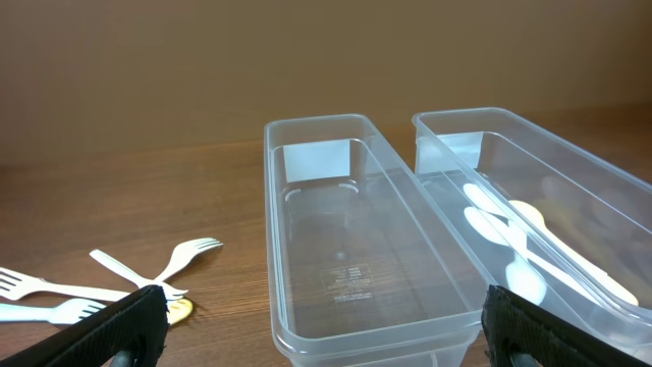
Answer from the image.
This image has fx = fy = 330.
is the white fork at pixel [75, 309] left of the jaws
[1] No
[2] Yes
2
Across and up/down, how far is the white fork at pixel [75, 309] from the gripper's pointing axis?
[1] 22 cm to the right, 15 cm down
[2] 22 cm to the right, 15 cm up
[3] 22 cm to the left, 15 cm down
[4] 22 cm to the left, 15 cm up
3
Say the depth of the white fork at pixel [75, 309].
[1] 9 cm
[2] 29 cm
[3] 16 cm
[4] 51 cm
2
